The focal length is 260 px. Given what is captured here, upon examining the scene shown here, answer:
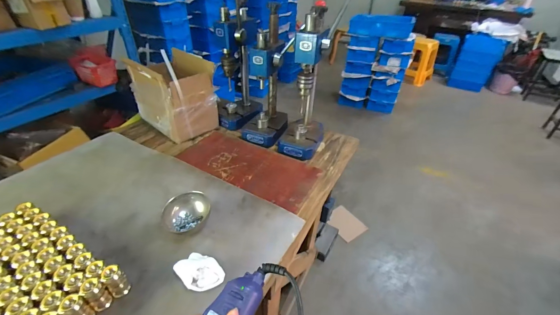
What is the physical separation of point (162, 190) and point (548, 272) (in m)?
1.689

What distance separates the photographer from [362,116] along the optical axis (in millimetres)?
2293

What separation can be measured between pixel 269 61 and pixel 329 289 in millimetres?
970

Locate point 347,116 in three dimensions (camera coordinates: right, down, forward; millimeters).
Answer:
(599, -367, 2350)

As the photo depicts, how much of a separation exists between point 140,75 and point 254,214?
64.2 cm

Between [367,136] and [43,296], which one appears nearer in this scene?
[43,296]

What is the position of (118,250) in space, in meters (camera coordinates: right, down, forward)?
(-0.349, 0.200, 0.569)

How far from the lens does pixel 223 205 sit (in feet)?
2.205

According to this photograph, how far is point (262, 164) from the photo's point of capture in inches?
31.35

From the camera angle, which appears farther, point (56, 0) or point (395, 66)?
point (395, 66)

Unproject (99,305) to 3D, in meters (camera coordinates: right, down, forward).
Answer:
(-0.311, 0.256, 0.455)

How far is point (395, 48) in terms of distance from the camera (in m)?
2.014

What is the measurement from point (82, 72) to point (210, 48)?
43.56 inches

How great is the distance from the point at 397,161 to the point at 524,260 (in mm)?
780

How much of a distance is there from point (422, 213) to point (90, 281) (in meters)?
1.596

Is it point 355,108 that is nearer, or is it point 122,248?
point 122,248

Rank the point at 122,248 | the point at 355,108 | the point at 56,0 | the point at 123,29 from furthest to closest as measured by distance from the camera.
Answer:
the point at 355,108, the point at 123,29, the point at 56,0, the point at 122,248

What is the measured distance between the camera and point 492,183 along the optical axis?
1.680 metres

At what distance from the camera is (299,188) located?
0.800 meters

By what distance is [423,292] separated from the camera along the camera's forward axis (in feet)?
3.743

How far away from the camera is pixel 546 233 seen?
1369 mm

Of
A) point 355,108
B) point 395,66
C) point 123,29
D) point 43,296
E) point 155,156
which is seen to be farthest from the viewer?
point 355,108

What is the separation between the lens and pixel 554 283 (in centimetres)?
117.1
